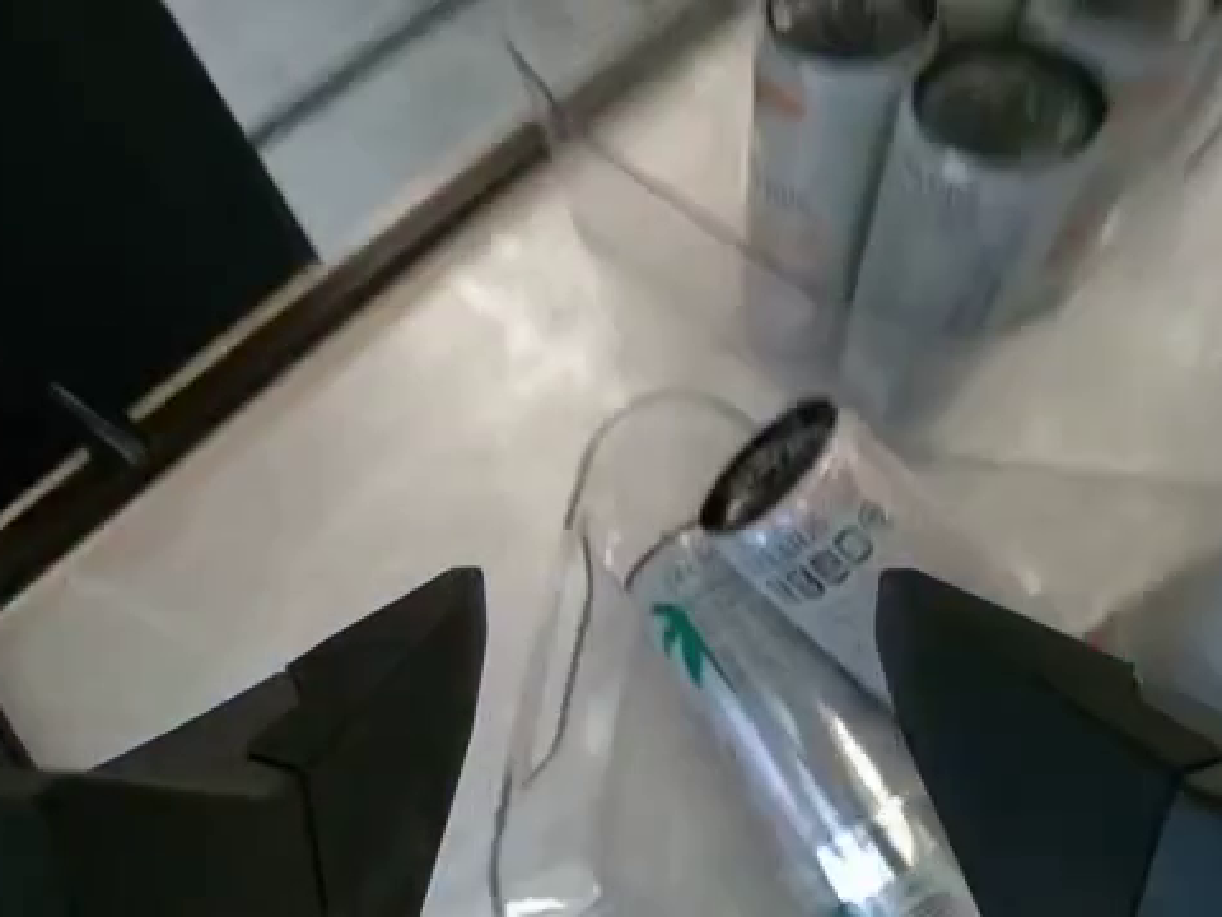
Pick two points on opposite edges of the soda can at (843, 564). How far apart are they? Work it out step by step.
True span ≈ 5.0 cm
Opposite edges: (790, 618), (918, 490)
Span in the image = √((918 - 790)² + (618 - 490)²) = 181 px
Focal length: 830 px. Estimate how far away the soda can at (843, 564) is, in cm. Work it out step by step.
Depth = focal length × true span / span in the image = 830 × 5.0 / 181 = 22.9 cm
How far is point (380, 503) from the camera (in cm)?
36.6
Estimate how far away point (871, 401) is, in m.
0.345
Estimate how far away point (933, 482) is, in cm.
34.3
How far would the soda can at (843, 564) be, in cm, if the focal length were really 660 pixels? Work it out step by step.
Depth = focal length × true span / span in the image = 660 × 5.0 / 181 = 18.2 cm
